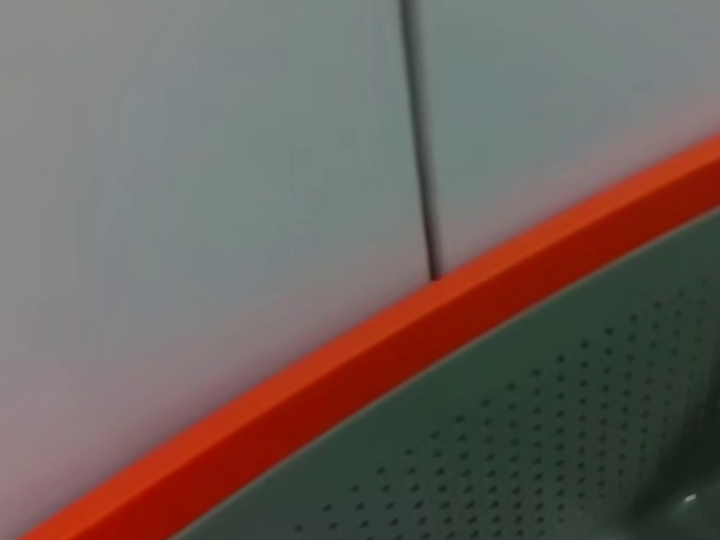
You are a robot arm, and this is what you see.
Q: Need to know how much deeper the point at x=410, y=225 is than the point at x=157, y=21. Use centimeters. Reply in plain English.
A: Just about 6.5 cm.
Q: Looking at this photo, what's the depth of the point at x=377, y=435 (centimeters)? Reply in plain English.
A: Approximately 24.6 cm.
Q: Measure the point at x=117, y=349 to the point at x=377, y=435, straight line. Use centimeters. Reply in plain English.
A: It comes to 8.1 cm.
Q: Can you measure the point at x=410, y=225 to the point at x=157, y=21 (centimeters)? Reply in plain English.
A: Approximately 9.2 cm.
